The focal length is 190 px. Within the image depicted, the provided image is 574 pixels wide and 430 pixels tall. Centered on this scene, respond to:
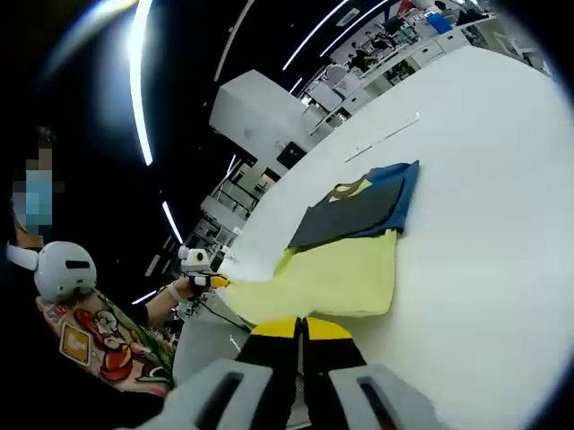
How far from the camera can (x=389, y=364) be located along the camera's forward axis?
0.138 metres

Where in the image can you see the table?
[484,179]

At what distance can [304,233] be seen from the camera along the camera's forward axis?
472mm

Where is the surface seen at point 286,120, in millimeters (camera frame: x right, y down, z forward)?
(-179, -1710, 2649)

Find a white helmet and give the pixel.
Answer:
[64,269]

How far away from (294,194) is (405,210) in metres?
0.697

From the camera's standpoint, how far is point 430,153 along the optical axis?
0.262m

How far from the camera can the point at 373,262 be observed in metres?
0.243

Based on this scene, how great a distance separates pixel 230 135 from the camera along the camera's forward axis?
122.58 inches

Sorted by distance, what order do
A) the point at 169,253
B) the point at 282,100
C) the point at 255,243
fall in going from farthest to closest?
the point at 169,253
the point at 282,100
the point at 255,243

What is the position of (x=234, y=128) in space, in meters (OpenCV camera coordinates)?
(-1.137, -1.796, 2.928)

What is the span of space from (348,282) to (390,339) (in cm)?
10.7

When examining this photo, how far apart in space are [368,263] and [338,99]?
2.460 m

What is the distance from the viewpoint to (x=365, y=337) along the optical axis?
0.608ft

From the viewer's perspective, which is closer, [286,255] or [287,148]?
[286,255]

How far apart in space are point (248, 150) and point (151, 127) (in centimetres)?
187.3

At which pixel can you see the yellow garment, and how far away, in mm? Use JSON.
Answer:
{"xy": [336, 279], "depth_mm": 276}

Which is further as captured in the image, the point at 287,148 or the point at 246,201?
the point at 246,201

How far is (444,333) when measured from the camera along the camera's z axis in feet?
0.372

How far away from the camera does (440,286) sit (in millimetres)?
147
